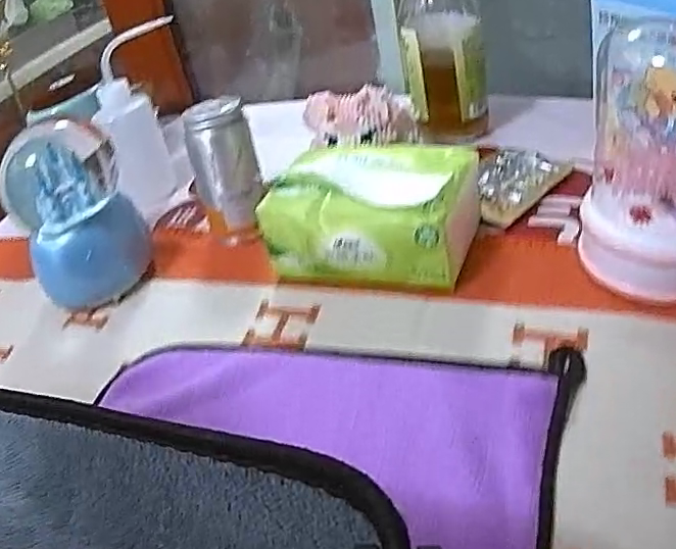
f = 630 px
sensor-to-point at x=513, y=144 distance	576 millimetres
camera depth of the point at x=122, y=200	480 millimetres
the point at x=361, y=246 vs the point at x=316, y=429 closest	The point at x=316, y=429
